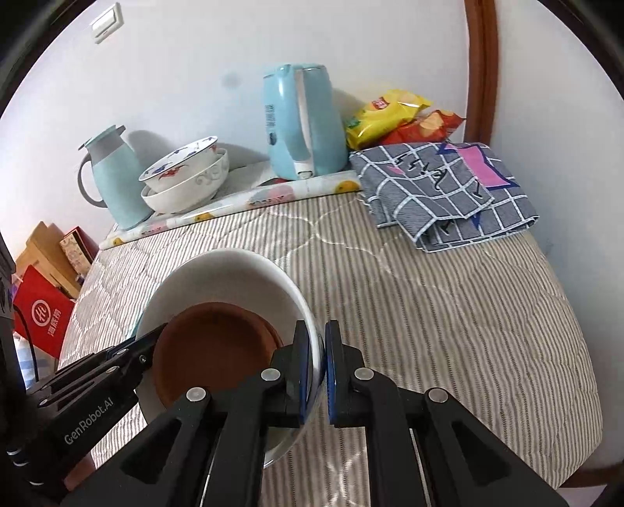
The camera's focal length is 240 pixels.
is the white bowl at (234,273) more distant from the lens than the point at (211,448)
Return a boolean. -> true
Which of the matte brown bowl at (211,351) and the point at (397,320) is at the front, depth-wise? -> Depth-wise, of the matte brown bowl at (211,351) and the point at (397,320), the nearer is the matte brown bowl at (211,351).
Depth estimate for the point at (213,334), please. [mm] -> The estimated depth of the point at (213,334) from the camera is 123 mm.
How far away does the point at (240,183) sit from the point where this was shot? [mm] -> The depth at the point at (240,183) is 456 mm.
Depth-wise, the point at (392,247) or the point at (320,359): which comes first? -> From the camera's viewpoint, the closer of the point at (392,247) and the point at (320,359) is the point at (320,359).
the depth at the point at (449,202)? [mm] -> The range from the camera to the point at (449,202) is 289 mm.
What's the spatial distance between the white bowl at (234,273) and the matte brown bowl at (211,351)? [mm] -> The 3D distance between the white bowl at (234,273) and the matte brown bowl at (211,351) comes to 49 mm.
